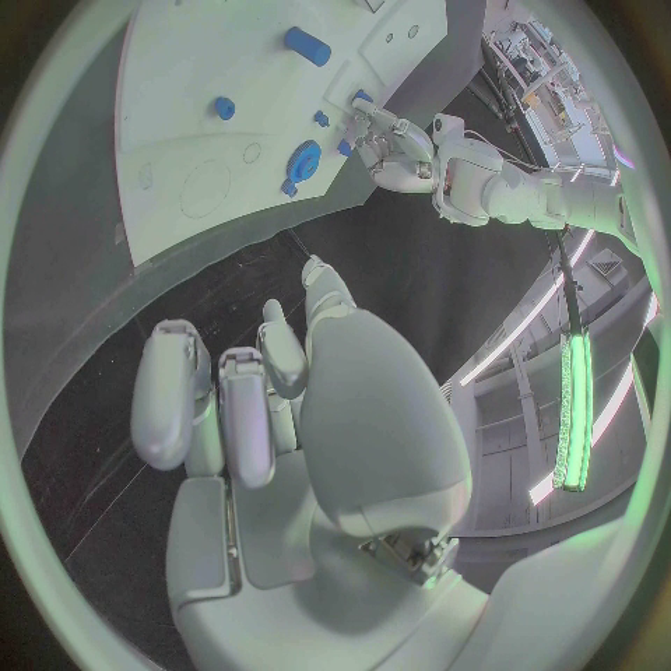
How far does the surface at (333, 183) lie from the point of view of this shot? 39.2 centimeters
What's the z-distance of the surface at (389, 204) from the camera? 84.6 centimeters
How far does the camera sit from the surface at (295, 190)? 26.8 centimeters
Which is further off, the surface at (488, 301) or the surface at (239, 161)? The surface at (488, 301)
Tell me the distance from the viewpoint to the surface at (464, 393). 195.4 centimeters
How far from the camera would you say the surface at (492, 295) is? 84.9 centimeters
